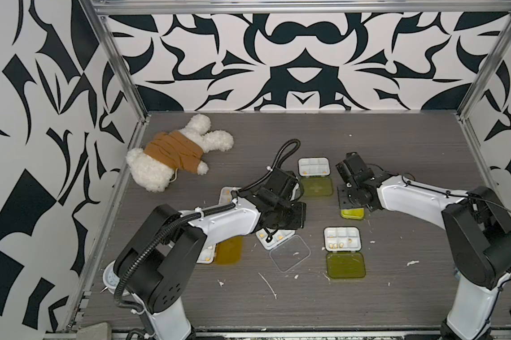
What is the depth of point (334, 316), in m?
0.812
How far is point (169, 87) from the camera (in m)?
1.186
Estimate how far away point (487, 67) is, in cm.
110.6
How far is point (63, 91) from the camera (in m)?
0.855
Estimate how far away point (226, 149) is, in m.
1.114
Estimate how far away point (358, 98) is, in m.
1.240
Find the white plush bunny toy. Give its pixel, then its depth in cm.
(153, 167), 97.6 cm
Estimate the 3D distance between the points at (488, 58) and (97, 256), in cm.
132.1
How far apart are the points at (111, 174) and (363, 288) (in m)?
0.833
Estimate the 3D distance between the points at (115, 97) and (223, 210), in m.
0.744
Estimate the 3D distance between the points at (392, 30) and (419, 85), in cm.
25.6
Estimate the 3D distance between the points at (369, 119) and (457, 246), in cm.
78.2
